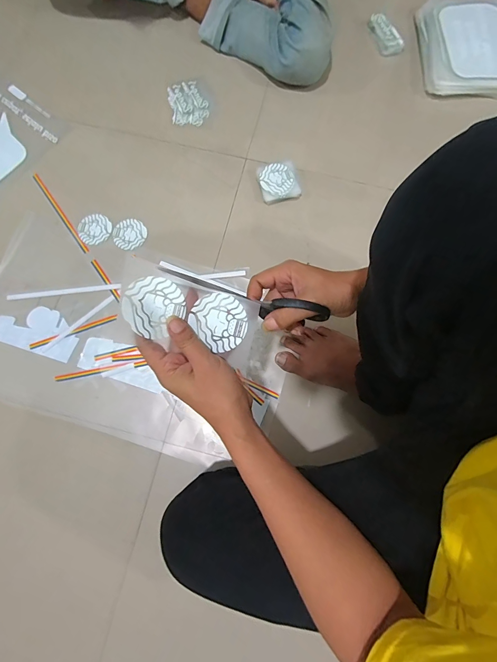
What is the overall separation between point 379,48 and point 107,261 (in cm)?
77.8

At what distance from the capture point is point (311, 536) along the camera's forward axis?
0.319 m

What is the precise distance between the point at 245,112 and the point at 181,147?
0.165 m

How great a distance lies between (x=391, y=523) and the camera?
0.355 meters

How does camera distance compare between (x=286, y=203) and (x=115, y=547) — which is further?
(x=286, y=203)

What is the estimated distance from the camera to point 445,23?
73.0cm

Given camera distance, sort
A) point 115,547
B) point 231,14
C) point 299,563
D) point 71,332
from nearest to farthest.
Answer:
1. point 299,563
2. point 115,547
3. point 71,332
4. point 231,14

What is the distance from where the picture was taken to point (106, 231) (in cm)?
67.1

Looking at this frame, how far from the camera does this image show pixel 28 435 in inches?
25.12

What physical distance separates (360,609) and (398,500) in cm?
10.9

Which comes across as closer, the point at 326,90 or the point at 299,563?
the point at 299,563

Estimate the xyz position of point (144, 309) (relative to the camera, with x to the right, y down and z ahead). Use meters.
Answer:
(-0.112, -0.024, 0.356)

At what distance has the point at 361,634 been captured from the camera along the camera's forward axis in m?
0.295

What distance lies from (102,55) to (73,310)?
2.022 ft

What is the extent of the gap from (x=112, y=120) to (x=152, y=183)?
0.194 meters

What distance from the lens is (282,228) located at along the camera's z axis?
2.196ft

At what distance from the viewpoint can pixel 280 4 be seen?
673mm

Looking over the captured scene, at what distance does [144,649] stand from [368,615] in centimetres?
77.5

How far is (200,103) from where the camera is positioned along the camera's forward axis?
2.391 feet

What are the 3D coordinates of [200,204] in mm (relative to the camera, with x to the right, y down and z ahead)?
(-98, -260, 679)

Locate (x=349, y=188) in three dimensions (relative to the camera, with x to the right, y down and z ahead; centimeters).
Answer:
(21.1, -30.0, 69.4)

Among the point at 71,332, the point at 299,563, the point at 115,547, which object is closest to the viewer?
the point at 299,563
